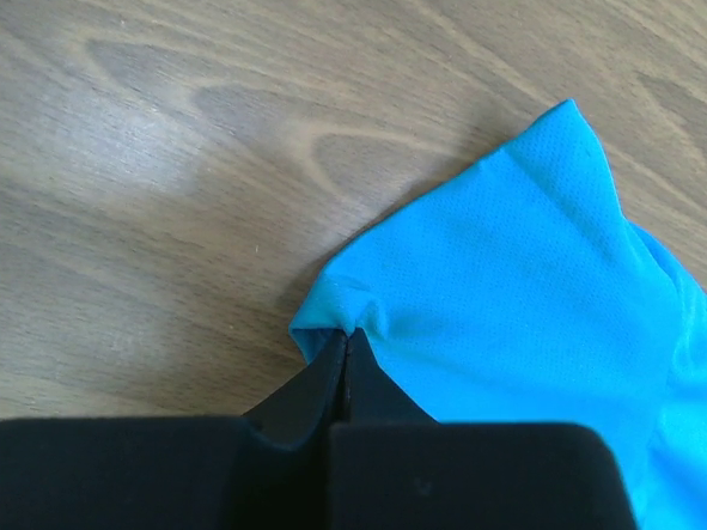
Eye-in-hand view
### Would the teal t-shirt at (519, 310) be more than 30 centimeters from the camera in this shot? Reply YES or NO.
NO

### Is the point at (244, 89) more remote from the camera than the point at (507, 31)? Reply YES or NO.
NO

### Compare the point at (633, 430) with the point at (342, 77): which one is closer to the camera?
The point at (342, 77), it seems.

